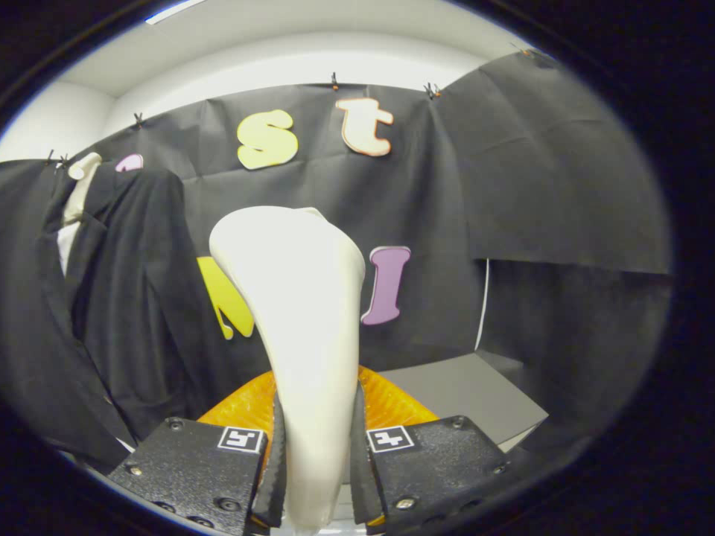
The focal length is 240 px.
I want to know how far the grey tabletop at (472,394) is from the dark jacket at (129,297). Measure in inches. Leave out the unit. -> 24.5
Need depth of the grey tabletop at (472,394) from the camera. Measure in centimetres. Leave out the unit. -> 39.2
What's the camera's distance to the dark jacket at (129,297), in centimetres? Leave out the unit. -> 21.4
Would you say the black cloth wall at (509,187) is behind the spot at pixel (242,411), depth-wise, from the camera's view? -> Yep.
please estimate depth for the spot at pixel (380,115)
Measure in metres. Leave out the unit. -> 0.664
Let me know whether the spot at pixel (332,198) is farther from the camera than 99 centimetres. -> Nope.
